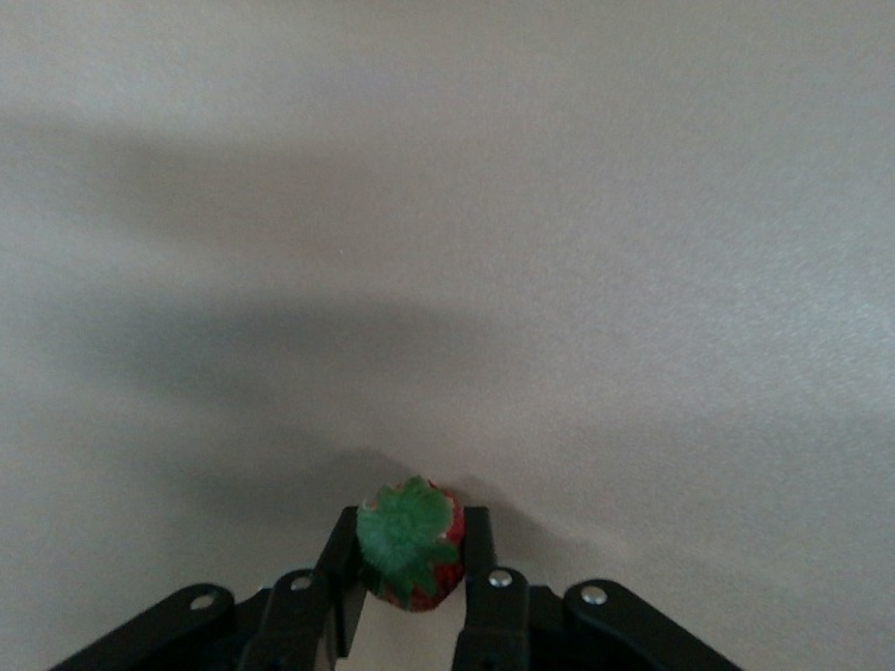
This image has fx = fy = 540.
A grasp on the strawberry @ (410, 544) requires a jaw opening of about 2.6 cm.
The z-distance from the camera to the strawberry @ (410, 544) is 13.1 cm.
